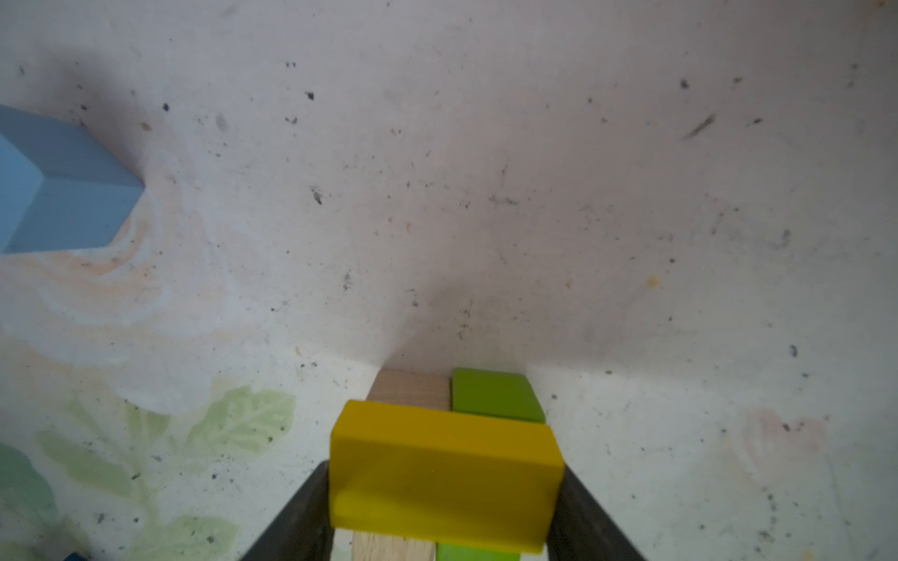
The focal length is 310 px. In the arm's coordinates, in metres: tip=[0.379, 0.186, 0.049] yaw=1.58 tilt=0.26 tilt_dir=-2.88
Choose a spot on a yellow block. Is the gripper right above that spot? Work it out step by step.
Yellow block: at (438, 476)
Spot straight below the gripper: (437, 476)
Error right in the picture ~ 0.000 m
Error up in the picture ~ 0.009 m
Picture right, in the arm's axes = (cos(yaw), sin(yaw)) = (cos(1.58), sin(1.58)) = (-0.009, 1.000)
Picture up, in the arm's axes = (-sin(yaw), cos(yaw)) = (-1.000, -0.009)
Move = error right * picture right + error up * picture up = 0.000 * (-0.009, 1.000) + 0.009 * (-1.000, -0.009) = (-0.009, 0.000) m
New position = tip + move = (0.379, 0.186) + (-0.009, 0.000) = (0.370, 0.186) m
Distance to move = sqrt((-0.009)**2 + 0.000**2) = 0.009 m
Lined up (within 0.02 m)? 0.009 < 0.02, so yes
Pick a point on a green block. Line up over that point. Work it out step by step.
Green block: at (494, 394)
Spot straight below the gripper: (437, 476)
Error right in the picture ~ 0.018 m
Error up in the picture ~ 0.014 m
Picture right, in the arm's axes = (cos(yaw), sin(yaw)) = (cos(1.58), sin(1.58)) = (-0.009, 1.000)
Picture up, in the arm's axes = (-sin(yaw), cos(yaw)) = (-1.000, -0.009)
Move = error right * picture right + error up * picture up = 0.018 * (-0.009, 1.000) + 0.014 * (-1.000, -0.009) = (-0.014, 0.018) m
New position = tip + move = (0.379, 0.186) + (-0.014, 0.018) = (0.365, 0.204) m
Distance to move = sqrt((-0.014)**2 + 0.018**2) = 0.023 m
Lined up before the move (within 0.02 m)? 0.023 >= 0.02, so no
